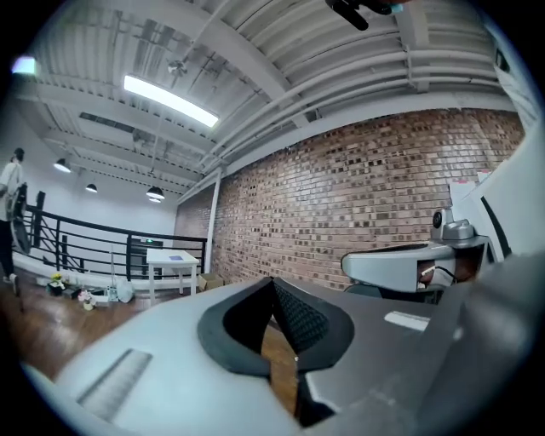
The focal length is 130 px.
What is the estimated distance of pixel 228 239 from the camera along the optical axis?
2.177 metres

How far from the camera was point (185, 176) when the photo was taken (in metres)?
3.502

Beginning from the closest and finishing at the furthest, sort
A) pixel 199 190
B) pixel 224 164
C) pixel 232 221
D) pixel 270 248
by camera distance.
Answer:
pixel 270 248 → pixel 232 221 → pixel 224 164 → pixel 199 190

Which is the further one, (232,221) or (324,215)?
(232,221)

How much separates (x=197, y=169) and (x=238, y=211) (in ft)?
8.894

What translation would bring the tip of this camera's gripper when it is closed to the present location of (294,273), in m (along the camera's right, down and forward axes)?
(0.213, 0.552, 1.160)

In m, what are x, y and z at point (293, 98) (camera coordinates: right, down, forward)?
(0.238, -1.382, 1.196)

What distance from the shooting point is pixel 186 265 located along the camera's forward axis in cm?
127.7

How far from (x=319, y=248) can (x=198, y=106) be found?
6.230ft

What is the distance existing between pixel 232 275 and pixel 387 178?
7.665ft

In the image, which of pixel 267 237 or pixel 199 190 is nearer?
pixel 267 237

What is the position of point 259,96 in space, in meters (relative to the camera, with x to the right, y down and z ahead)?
(-0.191, -1.665, 1.416)

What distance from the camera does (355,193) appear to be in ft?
3.358

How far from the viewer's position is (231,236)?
214.3 centimetres

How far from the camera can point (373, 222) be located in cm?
89.2

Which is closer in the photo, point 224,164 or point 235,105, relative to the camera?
point 235,105

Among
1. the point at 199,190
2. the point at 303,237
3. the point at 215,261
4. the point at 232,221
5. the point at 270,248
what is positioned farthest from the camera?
the point at 199,190

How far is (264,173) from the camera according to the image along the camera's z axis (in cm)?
186.7

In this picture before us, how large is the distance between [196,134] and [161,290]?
293.9 centimetres

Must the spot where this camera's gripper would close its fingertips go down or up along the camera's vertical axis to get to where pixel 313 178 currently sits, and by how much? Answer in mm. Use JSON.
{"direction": "up", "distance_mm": 457}

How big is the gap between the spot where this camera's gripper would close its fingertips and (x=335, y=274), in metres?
1.144

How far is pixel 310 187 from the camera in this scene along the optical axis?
4.369 feet

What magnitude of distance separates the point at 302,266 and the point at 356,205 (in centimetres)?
76.3

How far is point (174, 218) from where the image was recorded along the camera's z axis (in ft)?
18.068

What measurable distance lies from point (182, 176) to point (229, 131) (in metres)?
2.394

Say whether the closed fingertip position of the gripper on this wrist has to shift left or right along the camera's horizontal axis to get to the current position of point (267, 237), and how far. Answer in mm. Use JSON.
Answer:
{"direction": "left", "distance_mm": 73}

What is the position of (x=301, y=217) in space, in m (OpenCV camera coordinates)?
(0.296, 0.018, 1.346)
